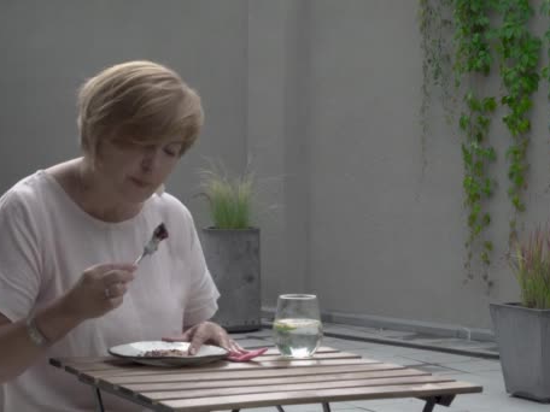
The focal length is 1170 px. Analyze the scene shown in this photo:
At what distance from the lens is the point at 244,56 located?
872 centimetres

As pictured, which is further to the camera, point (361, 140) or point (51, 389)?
point (361, 140)

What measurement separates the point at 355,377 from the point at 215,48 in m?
7.01

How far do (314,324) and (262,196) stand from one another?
19.5 feet

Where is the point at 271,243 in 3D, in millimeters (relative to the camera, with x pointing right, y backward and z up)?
(-21, -8050, -262)

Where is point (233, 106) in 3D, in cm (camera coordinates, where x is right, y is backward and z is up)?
(-31, -878, 75)

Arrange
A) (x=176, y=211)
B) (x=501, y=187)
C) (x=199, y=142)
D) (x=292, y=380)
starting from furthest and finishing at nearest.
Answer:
(x=199, y=142), (x=501, y=187), (x=176, y=211), (x=292, y=380)

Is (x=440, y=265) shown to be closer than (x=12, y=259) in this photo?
No

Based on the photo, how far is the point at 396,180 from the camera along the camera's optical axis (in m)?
7.36

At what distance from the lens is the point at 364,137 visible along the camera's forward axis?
24.8ft

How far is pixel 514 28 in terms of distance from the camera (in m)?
6.39

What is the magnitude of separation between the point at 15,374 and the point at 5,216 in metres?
0.29

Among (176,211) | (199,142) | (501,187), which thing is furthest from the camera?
(199,142)

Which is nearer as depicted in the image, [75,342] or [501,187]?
[75,342]

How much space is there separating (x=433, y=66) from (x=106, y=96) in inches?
205

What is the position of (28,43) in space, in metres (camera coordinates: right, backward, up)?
(-2.07, -9.74, 1.36)

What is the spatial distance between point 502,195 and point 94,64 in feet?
13.6

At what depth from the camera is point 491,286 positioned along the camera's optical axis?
6713 millimetres

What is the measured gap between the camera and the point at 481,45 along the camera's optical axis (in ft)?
21.8

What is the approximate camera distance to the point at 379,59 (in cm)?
745

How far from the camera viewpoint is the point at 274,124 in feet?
26.5

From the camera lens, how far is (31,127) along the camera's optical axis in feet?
32.0

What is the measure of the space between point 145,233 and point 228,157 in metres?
6.52
